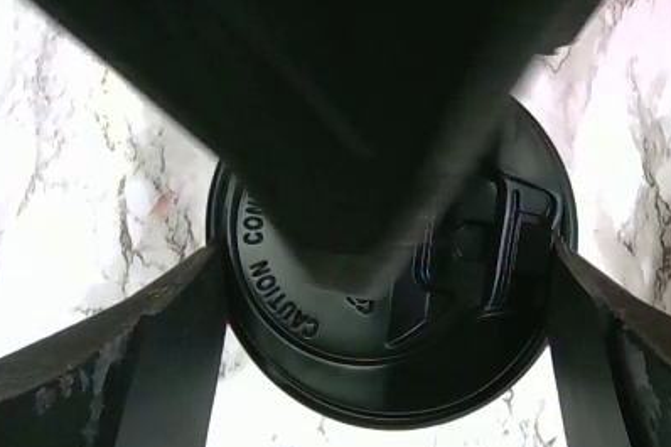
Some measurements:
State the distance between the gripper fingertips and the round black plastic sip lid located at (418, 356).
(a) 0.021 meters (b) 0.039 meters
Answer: a
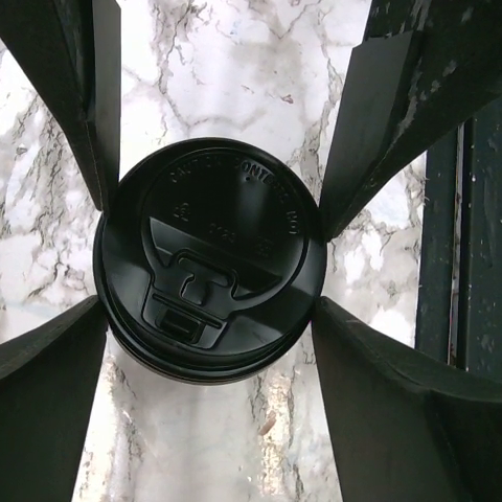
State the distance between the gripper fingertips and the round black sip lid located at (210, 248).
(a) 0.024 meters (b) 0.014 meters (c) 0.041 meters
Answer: a
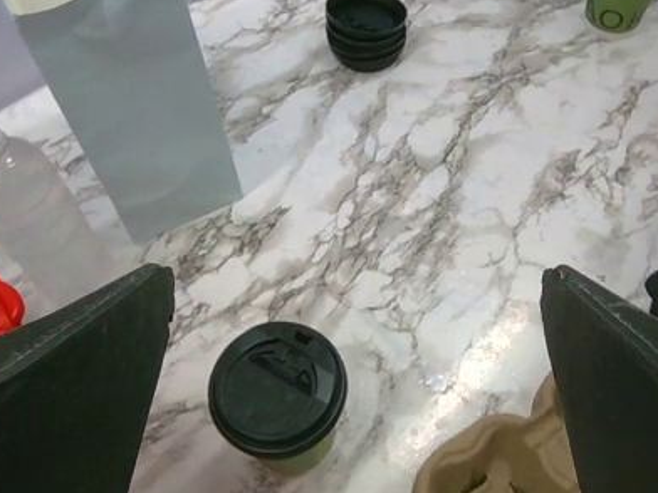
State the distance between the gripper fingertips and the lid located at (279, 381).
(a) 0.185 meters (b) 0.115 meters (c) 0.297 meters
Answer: c
